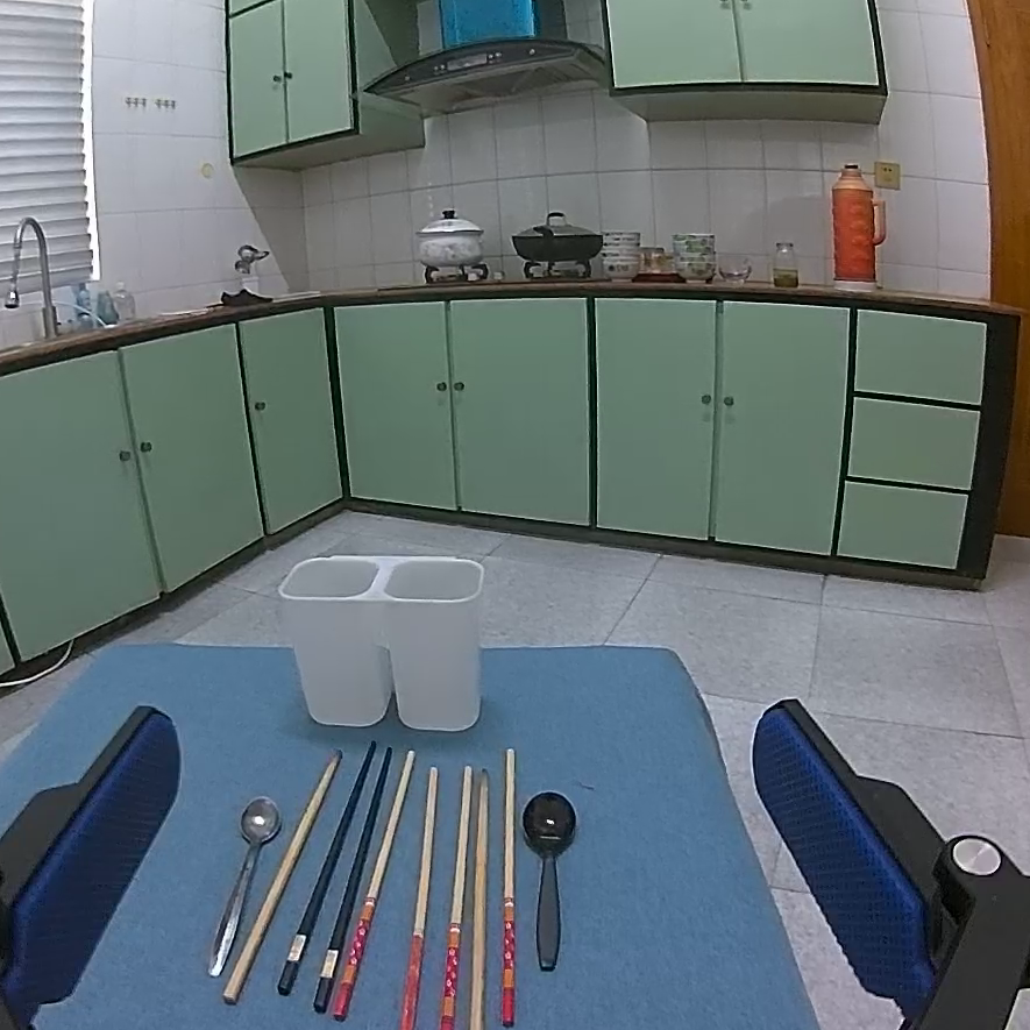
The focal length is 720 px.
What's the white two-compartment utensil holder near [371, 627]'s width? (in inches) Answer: ~5.7 inches.
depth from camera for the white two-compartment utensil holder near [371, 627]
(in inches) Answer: ~20.5 inches.
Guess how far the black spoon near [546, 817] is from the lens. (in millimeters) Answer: ~434 millimeters.
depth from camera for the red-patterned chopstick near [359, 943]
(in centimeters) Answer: ~34.8 centimeters.
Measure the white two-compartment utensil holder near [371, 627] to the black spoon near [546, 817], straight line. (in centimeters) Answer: ~18.8 centimeters.
